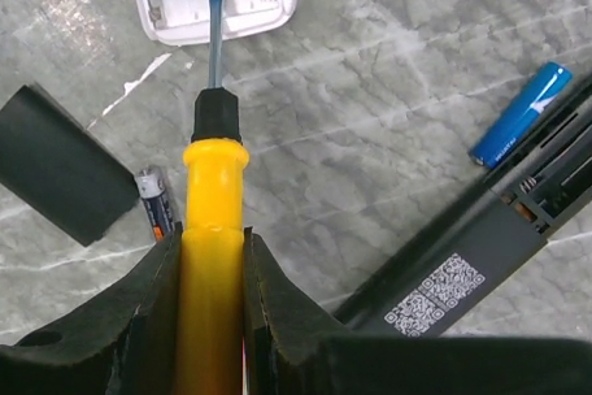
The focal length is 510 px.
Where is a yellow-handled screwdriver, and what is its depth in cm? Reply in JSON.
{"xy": [210, 307], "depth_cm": 12.2}
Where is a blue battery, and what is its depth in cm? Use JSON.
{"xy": [539, 92], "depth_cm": 18.5}
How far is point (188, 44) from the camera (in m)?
0.189
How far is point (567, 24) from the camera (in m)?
0.185
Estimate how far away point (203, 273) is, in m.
0.125
